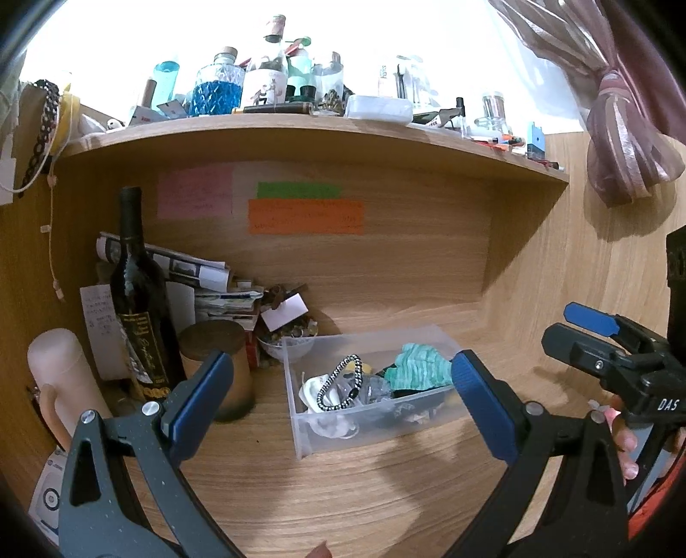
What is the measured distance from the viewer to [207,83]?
201 millimetres

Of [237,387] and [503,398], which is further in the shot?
[237,387]

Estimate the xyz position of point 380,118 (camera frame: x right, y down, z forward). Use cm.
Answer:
(3.6, -15.0, 21.3)

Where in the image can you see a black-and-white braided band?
(338,382)

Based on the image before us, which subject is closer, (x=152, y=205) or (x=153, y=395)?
(x=153, y=395)

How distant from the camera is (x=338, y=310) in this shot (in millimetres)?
509

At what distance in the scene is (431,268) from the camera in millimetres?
533

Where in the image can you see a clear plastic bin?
(299, 434)

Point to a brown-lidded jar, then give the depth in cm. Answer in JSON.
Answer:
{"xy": [240, 379], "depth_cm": 28.3}

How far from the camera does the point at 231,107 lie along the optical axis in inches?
8.75

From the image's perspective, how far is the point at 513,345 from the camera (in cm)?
46.9

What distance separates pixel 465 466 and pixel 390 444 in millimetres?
97

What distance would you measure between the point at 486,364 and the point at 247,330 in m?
0.423

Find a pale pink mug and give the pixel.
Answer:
(59,382)

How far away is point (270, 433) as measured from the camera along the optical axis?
27.6 centimetres

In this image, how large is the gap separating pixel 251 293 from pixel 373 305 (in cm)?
25.5

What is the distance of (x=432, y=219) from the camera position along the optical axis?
1.648ft

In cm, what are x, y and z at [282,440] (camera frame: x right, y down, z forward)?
(-7.1, 19.6, 26.7)

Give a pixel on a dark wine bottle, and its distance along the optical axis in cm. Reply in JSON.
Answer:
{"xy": [136, 296], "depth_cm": 21.0}

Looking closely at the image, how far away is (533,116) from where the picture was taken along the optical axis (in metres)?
0.378

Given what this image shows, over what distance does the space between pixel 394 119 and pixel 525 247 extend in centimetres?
40.2

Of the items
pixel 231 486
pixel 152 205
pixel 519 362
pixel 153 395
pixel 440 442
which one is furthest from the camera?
pixel 519 362
